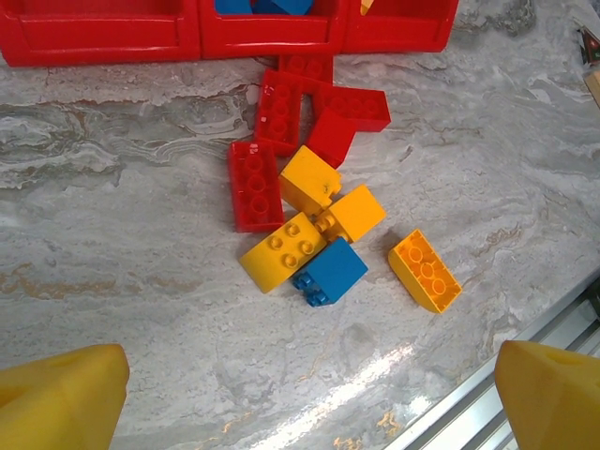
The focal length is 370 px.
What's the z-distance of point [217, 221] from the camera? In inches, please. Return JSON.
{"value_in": 10.6}
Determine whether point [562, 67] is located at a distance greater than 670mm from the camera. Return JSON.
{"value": false}
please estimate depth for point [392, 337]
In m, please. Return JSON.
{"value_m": 0.294}
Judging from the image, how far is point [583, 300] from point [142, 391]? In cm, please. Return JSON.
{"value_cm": 42.4}
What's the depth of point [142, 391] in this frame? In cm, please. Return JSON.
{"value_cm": 22.6}
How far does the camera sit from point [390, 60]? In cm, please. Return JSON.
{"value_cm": 37.6}
